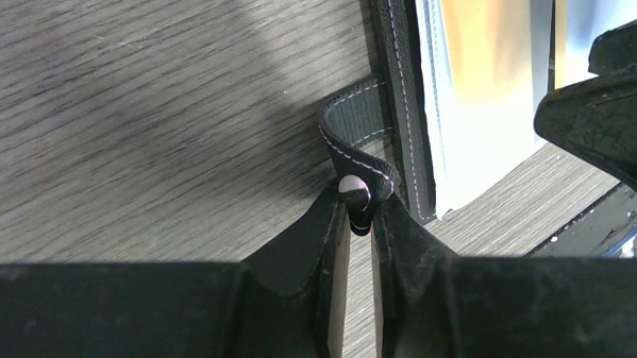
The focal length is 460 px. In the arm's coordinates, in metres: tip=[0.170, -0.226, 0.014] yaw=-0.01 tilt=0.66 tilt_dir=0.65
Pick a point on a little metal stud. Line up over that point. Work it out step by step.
Little metal stud: pixel (354, 190)
Going straight down, the gripper lands at: (349, 181)
Offset right in the picture: about -0.011 m
Offset up in the picture: about 0.014 m
Picture right, in the arm's axes = (cos(yaw), sin(yaw)) = (cos(-0.01), sin(-0.01)) = (1.000, -0.010)
Picture up, in the arm's axes = (-sin(yaw), cos(yaw)) = (0.010, 1.000)
Move = offset right * picture right + offset up * picture up = -0.011 * (1.000, -0.010) + 0.014 * (0.010, 1.000) = (-0.011, 0.014) m
Target = tip + move = (0.170, -0.226) + (-0.011, 0.014) = (0.159, -0.212) m
Distance to move = sqrt((-0.011)^2 + 0.014^2) = 0.018 m
Lined up to begin with (within 0.02 m)? 0.018 < 0.02, so yes
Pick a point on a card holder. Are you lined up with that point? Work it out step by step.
Card holder: pixel (394, 3)
Going straight down, the gripper lands at: (349, 181)
Offset right in the picture: about 0.008 m
Offset up in the picture: about 0.059 m
Picture right, in the arm's axes = (cos(yaw), sin(yaw)) = (cos(-0.01), sin(-0.01)) = (1.000, -0.010)
Picture up, in the arm's axes = (-sin(yaw), cos(yaw)) = (0.010, 1.000)
Move = offset right * picture right + offset up * picture up = 0.008 * (1.000, -0.010) + 0.059 * (0.010, 1.000) = (0.009, 0.059) m
Target = tip + move = (0.170, -0.226) + (0.009, 0.059) = (0.179, -0.167) m
Distance to move = sqrt(0.009^2 + 0.059^2) = 0.060 m
Lined up (within 0.02 m)? 0.060 >= 0.02, so no
